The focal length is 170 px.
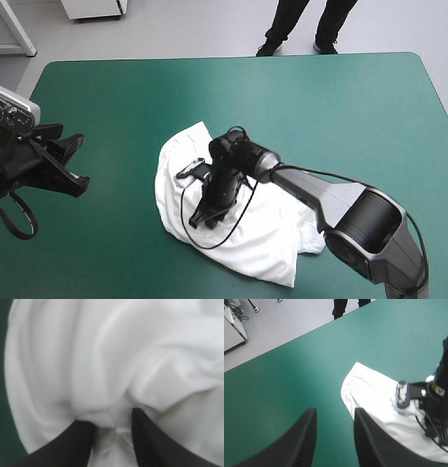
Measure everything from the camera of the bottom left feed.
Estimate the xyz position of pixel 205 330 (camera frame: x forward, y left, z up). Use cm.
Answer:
(9.8, -5.3, 2.5)

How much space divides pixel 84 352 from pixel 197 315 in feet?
0.23

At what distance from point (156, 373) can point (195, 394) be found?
0.03 m

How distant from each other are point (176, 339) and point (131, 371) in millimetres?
31

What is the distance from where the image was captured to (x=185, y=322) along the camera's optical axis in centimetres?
9.9

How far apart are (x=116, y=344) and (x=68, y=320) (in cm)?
3.5

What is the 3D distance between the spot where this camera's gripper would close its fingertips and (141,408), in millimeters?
22

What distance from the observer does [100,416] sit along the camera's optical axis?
114 millimetres

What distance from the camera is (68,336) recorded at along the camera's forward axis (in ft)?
0.36

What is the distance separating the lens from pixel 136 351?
0.11 metres

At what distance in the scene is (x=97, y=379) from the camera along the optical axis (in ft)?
0.36

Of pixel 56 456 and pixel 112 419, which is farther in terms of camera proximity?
pixel 112 419

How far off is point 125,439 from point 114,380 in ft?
0.14

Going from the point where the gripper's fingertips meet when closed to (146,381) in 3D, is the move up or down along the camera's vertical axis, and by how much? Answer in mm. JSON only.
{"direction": "up", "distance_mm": 28}

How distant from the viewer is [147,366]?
107 millimetres

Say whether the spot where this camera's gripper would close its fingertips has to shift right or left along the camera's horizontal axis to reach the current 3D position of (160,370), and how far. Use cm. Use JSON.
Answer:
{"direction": "right", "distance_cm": 2.9}

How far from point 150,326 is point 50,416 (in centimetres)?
9.1

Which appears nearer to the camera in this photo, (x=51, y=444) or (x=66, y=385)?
(x=51, y=444)

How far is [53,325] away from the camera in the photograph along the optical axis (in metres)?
0.11

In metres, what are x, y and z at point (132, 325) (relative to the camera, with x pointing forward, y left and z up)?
(0.106, -0.013, 0.030)

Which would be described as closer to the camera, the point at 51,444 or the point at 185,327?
the point at 51,444

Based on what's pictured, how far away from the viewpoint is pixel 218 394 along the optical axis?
108 millimetres

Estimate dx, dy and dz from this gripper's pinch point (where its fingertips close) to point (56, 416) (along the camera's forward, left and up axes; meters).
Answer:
(0.001, 0.040, 0.002)

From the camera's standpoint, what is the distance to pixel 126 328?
0.350ft

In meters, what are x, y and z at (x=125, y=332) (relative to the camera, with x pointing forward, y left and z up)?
(0.107, -0.009, 0.026)
